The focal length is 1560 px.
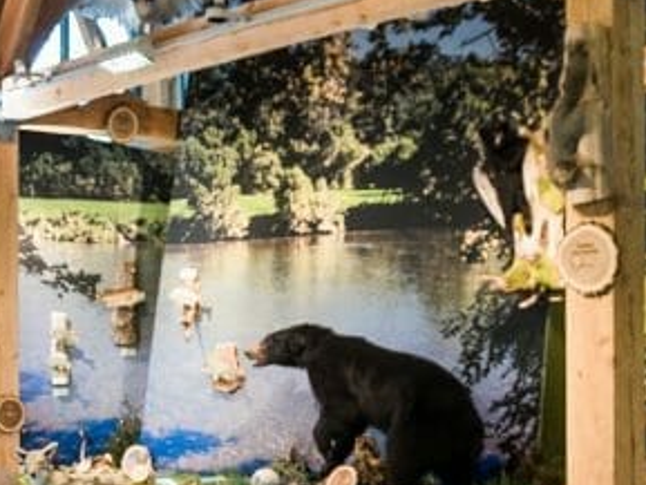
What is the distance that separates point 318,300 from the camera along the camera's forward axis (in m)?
8.98

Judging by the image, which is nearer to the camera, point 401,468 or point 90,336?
point 401,468

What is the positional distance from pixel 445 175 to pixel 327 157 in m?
0.87

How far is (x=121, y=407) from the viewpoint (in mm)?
11456

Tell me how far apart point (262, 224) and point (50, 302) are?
301 cm

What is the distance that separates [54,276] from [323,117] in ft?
11.4

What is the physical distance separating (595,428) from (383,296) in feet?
11.0

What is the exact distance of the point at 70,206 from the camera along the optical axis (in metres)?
11.7

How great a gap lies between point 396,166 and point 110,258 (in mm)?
3664

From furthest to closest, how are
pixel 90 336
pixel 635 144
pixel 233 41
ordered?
pixel 90 336 → pixel 233 41 → pixel 635 144

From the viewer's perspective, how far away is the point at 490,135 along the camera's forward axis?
8238mm

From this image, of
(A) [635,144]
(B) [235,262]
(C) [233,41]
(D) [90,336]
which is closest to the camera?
(A) [635,144]

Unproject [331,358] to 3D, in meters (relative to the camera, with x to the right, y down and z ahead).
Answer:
(0.05, 0.66, 8.81)

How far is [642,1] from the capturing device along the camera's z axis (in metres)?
5.53

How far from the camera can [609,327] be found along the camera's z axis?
17.6 ft

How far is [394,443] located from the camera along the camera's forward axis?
8476 millimetres

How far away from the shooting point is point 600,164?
17.6 ft

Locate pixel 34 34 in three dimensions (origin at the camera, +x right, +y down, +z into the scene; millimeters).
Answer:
(-1721, -1241, 9267)

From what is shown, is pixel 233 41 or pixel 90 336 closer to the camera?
pixel 233 41

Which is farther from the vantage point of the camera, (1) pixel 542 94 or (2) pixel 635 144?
(1) pixel 542 94

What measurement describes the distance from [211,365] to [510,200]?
234cm

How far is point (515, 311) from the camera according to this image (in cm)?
809

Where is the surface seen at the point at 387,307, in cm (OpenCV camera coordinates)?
(36, 36, 862)
